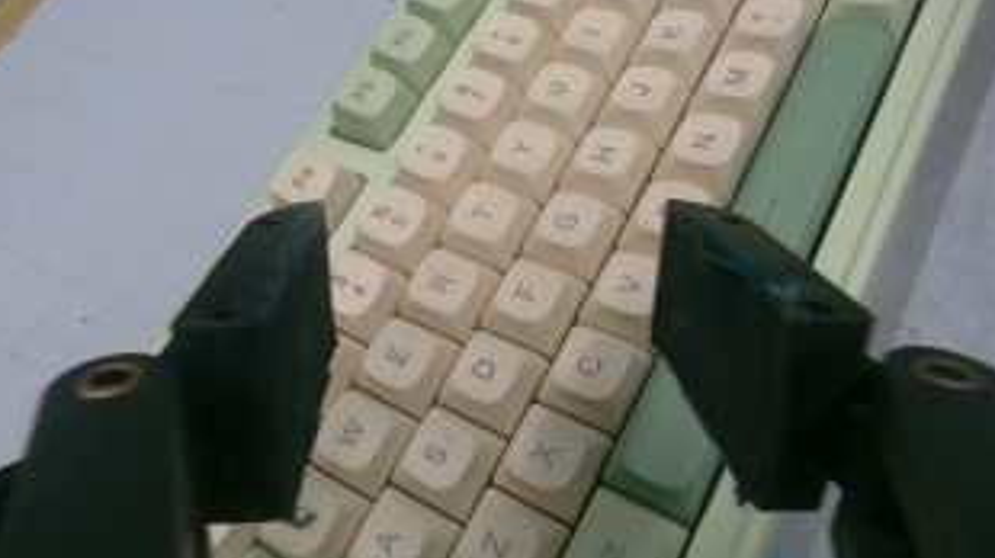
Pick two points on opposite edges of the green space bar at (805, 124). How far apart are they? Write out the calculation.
Physical size ≈ 1.7 cm
Endpoints: (779, 112), (855, 147)
Size in the image = sqrt((855 - 779)^2 + (147 - 112)^2) = 84 px
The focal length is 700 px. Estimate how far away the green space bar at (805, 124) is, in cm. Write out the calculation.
Depth = focal length * physical size / size in the image = 700 * 1.7 / 84 = 14.2 cm
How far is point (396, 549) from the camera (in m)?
0.13
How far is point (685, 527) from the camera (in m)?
0.12
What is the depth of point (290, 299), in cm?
8.5
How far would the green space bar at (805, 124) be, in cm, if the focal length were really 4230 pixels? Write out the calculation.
Depth = focal length * physical size / size in the image = 4230 * 1.7 / 84 = 85.6 cm
